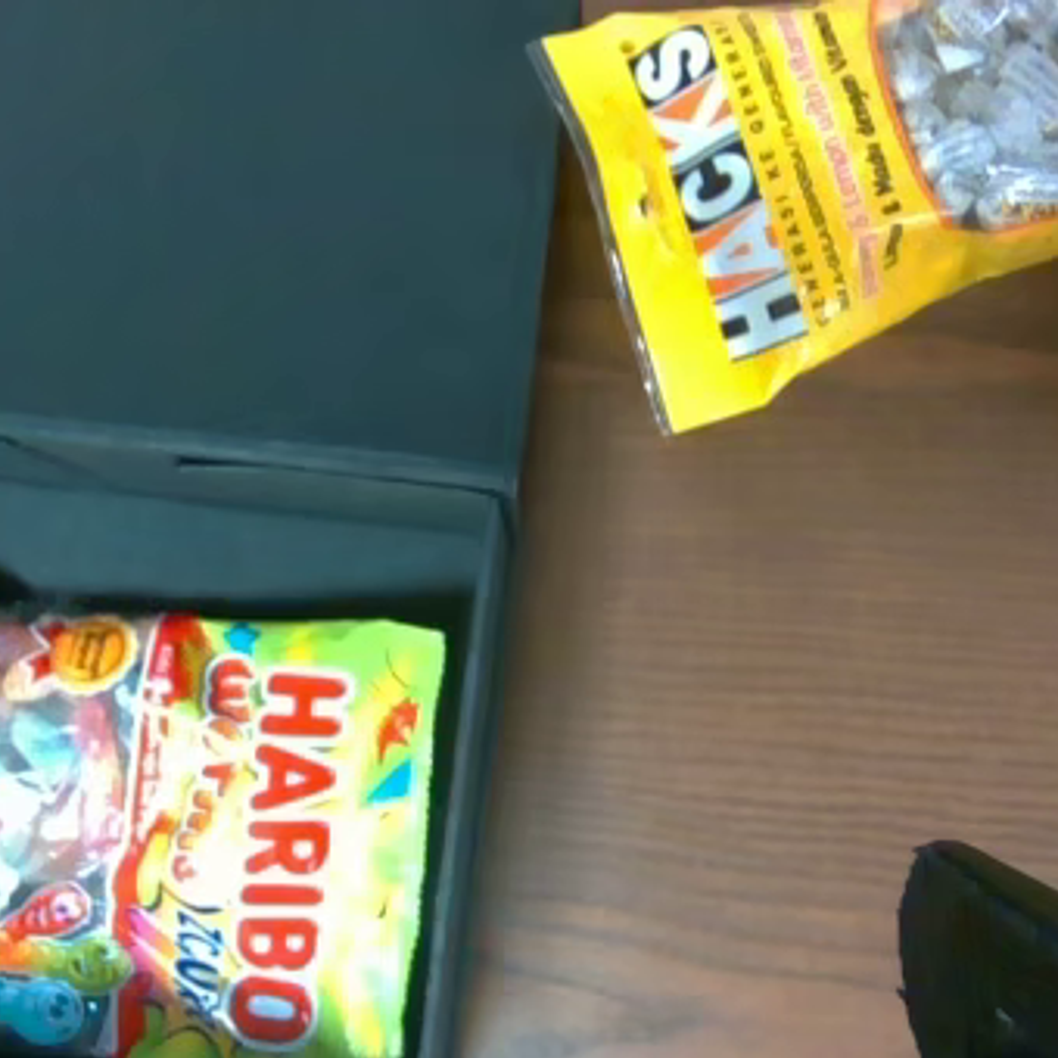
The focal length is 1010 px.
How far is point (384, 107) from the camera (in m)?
0.28
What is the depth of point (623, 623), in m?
0.29
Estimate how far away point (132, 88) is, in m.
0.30
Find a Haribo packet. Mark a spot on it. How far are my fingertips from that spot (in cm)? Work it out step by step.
Where the fingertips would meet: at (393, 927), depth: about 9.5 cm
Haribo packet: at (138, 782), depth: about 28.4 cm
Ahead = object depth - fingertip depth = 28.4 - 9.5 = 18.9 cm
Right of the fingertips: about -7.2 cm
Down from the fingertips: about 2.9 cm
Straight-line distance = sqrt(ahead^2 + right^2 + down^2) = sqrt(18.9^2 + (-7.2)^2 + 2.9^2) = 20.4 cm
